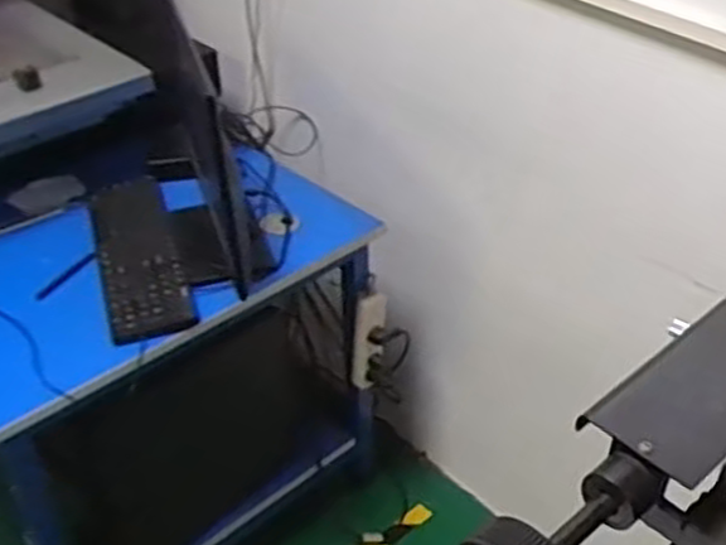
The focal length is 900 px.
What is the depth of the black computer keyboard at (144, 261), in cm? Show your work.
Edge pixels: (119, 183), (157, 337)
Real size ~ 22.2 cm
Size in pixels = sqrt((157 - 119)**2 + (337 - 183)**2) = 159 px
Distance = focal length * real size / size in pixels = 900 * 22.2 / 159 = 125.7 cm
